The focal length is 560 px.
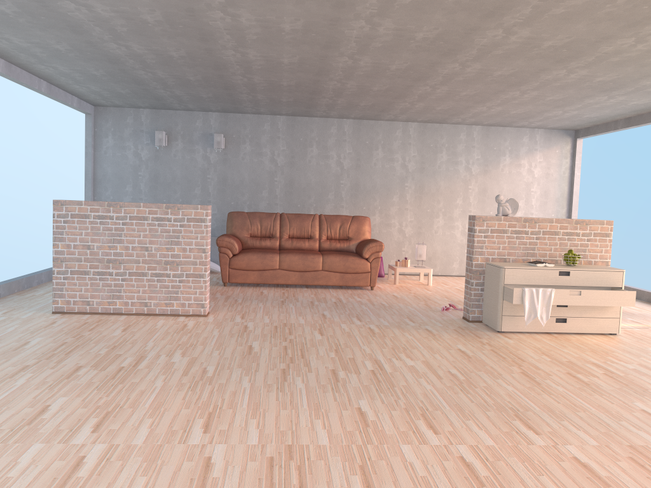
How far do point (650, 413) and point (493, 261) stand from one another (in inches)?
97.7

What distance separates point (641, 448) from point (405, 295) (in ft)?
14.5

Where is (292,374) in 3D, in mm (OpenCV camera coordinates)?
(-217, 849, 3663)

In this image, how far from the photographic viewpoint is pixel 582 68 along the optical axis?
5272 millimetres

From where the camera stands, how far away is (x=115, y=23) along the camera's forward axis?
4.45 metres

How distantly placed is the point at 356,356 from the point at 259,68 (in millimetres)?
3232

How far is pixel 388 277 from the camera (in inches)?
337

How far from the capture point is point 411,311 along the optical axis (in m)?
6.06

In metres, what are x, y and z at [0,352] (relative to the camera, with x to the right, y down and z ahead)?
(-2.25, 0.75, 3.90)

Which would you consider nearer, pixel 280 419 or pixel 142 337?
pixel 280 419

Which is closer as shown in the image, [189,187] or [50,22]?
[50,22]

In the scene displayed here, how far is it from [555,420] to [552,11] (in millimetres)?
2658

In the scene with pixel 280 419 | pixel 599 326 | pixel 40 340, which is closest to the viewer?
pixel 280 419

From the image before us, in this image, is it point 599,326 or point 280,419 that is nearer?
point 280,419

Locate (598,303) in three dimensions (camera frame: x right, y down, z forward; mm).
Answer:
(2400, 522, 4956)

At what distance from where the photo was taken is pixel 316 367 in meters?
3.84

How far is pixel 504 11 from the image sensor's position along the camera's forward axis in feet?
12.6

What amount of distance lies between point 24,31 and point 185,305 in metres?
2.74

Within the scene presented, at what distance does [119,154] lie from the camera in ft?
28.6

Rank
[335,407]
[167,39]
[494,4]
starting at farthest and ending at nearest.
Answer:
[167,39] > [494,4] > [335,407]

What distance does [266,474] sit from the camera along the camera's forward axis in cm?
231

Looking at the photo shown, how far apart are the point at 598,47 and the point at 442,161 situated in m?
4.54

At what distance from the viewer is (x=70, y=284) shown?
17.2 feet
